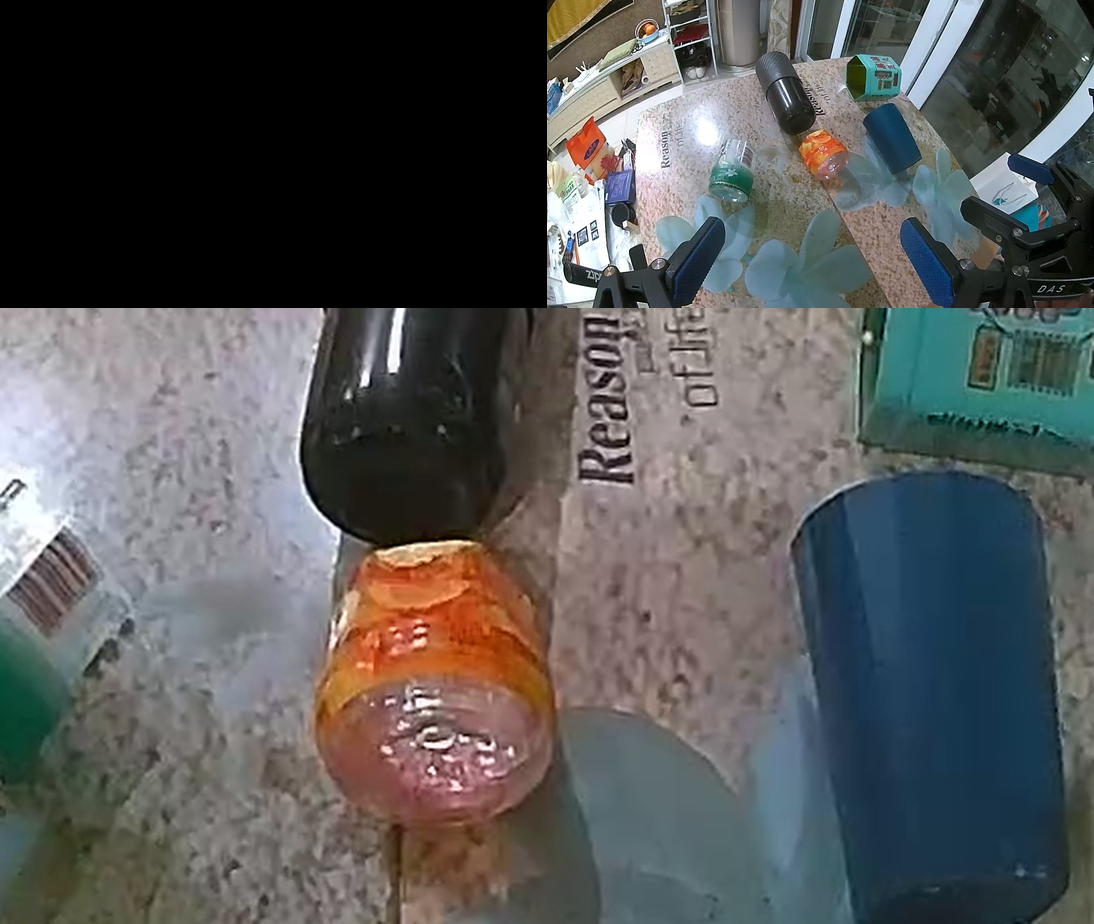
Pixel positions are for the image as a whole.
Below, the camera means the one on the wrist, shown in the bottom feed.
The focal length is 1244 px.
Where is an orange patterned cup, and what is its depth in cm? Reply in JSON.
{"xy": [434, 685], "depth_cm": 30.9}
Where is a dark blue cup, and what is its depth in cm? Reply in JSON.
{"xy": [934, 708], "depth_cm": 31.5}
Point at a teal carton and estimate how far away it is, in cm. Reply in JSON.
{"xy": [1016, 331], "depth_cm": 37.0}
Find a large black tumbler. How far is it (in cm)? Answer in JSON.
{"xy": [430, 351], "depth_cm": 37.3}
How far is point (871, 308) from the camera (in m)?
0.456
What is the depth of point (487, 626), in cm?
32.3
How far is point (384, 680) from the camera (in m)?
0.308
